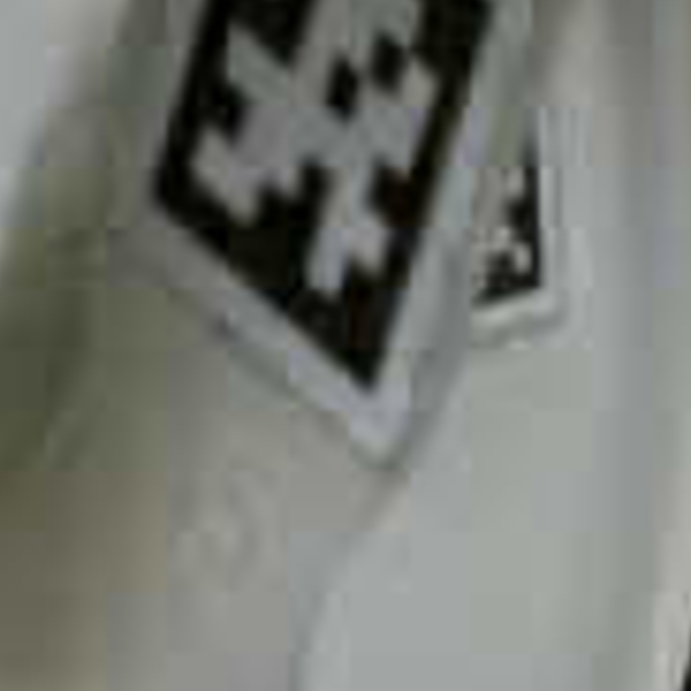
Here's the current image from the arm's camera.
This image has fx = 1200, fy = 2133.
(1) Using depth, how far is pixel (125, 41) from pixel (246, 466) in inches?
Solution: 0.8
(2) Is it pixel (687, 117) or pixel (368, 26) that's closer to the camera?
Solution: pixel (368, 26)
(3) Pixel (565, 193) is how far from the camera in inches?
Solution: 8.2
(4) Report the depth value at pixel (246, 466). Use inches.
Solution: 3.7
